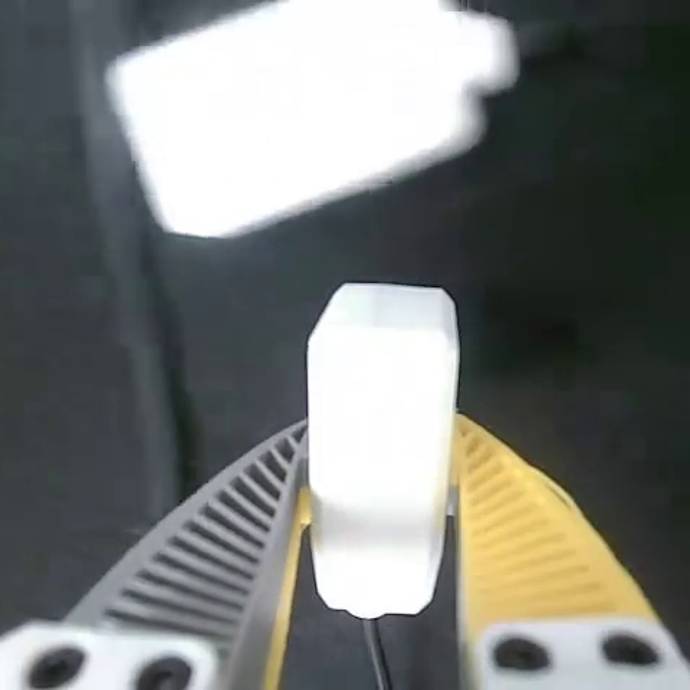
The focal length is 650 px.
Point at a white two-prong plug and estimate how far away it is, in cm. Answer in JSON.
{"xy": [381, 460], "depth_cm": 10.3}
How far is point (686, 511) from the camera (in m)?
0.139
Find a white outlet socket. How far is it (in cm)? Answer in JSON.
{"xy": [308, 117], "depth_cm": 10.6}
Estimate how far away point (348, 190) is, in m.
0.126
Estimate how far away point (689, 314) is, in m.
0.126
